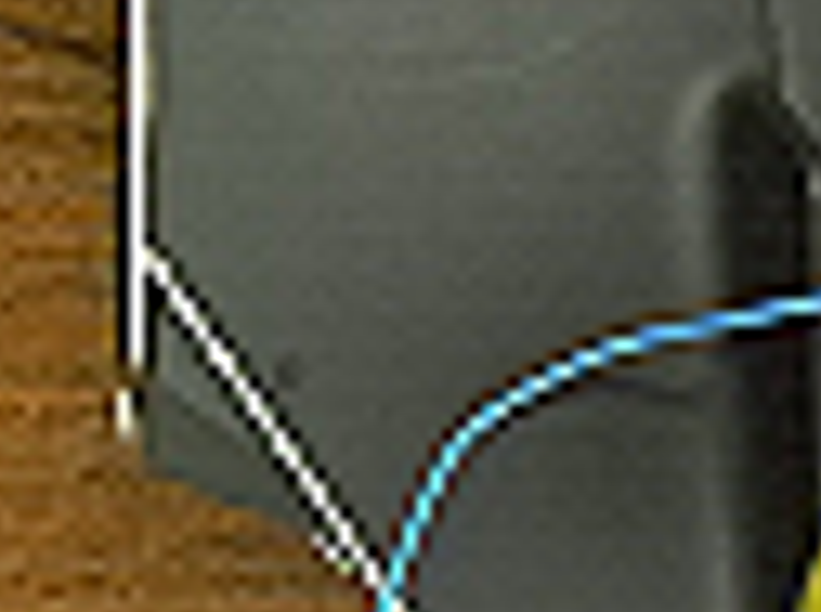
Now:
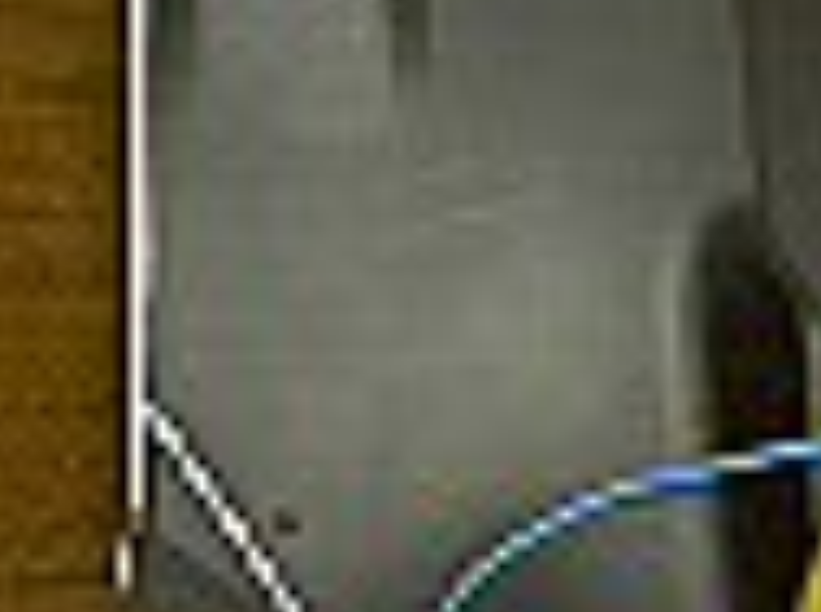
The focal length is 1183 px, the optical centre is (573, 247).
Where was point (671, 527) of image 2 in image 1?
[676, 391]
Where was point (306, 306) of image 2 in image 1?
[311, 157]
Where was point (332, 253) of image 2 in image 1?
[337, 105]
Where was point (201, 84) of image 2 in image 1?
out of view
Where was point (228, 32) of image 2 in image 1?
out of view
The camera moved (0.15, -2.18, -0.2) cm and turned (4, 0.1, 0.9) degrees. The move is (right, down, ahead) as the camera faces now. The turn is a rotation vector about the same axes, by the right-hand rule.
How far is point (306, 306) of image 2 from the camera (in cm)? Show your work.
Same point in image 1: (311, 157)
Lens distortion: small
Without the rotation = (311, 157) rotated by (-4, -0.1, -0.9) degrees = (309, 244)
Shift in y = 244 - 306 = -62 px
Pixels from centre = 244 - 247 = -3 px
Depth = (focal length × move down - pixels from centre × move ahead) / shift = (1183 × (-2.18) - (-3) × (-0.2)) / (-62) = (-2578.94 - 0.6) / (-62) = -2579.54 / (-62) = 41.6 cm
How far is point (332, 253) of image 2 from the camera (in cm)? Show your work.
Same point in image 1: (337, 105)
Lens distortion: small
Without the rotation = (337, 105) rotated by (-4, -0.1, -0.9) degrees = (335, 192)
Shift in y = 192 - 253 = -61 px
Pixels from centre = 192 - 247 = -55 px
Depth = (focal length × move down - pixels from centre × move ahead) / shift = (1183 × (-2.18) - (-55) × (-0.2)) / (-61) = (-2578.94 - 11) / (-61) = -2589.94 / (-61) = 42.5 cm
